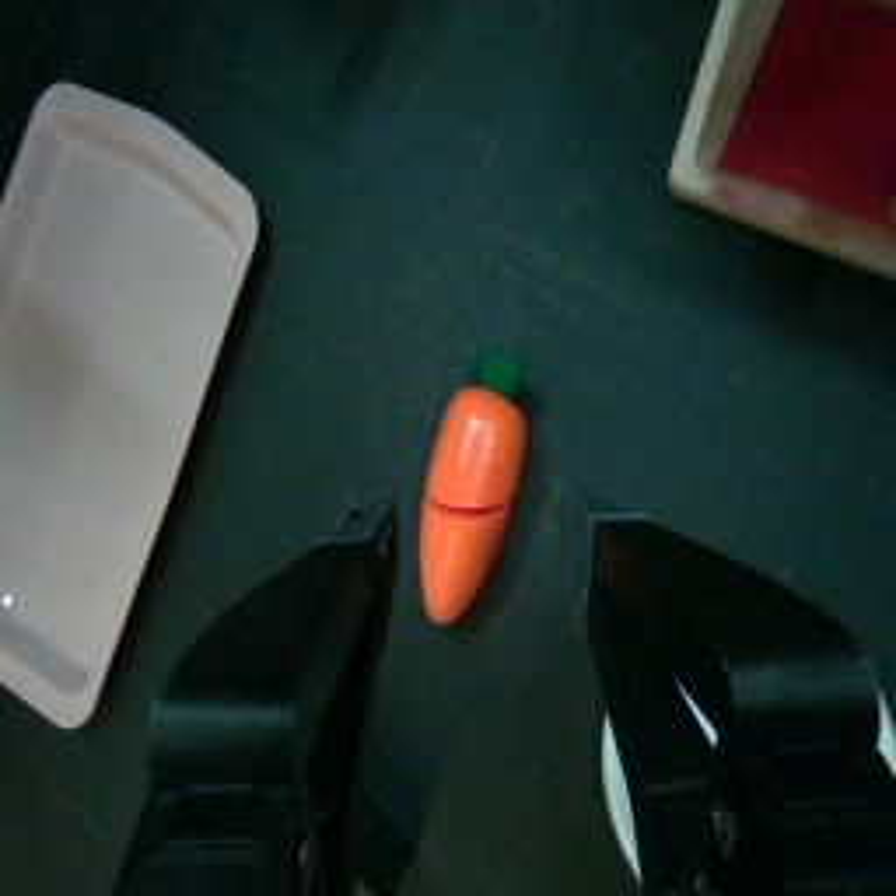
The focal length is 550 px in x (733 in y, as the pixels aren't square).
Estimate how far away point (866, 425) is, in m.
0.21
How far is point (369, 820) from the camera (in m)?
0.24
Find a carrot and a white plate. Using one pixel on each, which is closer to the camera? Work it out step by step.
Carrot: pixel (481, 442), depth ≈ 21.5 cm
White plate: pixel (127, 253), depth ≈ 30.3 cm
Compare the depths: 21.5 < 30.3
Answer: carrot
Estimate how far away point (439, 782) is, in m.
0.24
